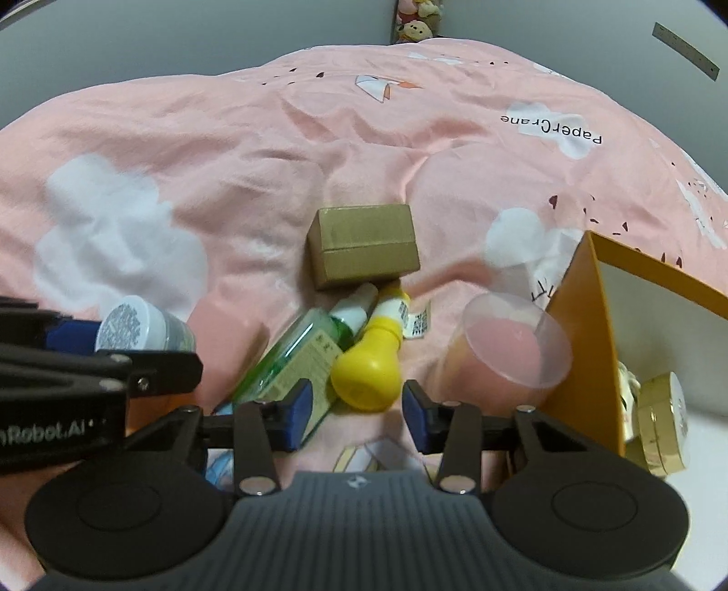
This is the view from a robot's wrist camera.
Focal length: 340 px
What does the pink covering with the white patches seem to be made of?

Fabric

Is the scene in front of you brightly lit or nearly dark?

Brightly lit

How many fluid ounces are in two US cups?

16 fluid ounces

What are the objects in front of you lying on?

They are lying on a rumpled pink cloth with a printed pattern.

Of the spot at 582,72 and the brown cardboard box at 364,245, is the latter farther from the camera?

no

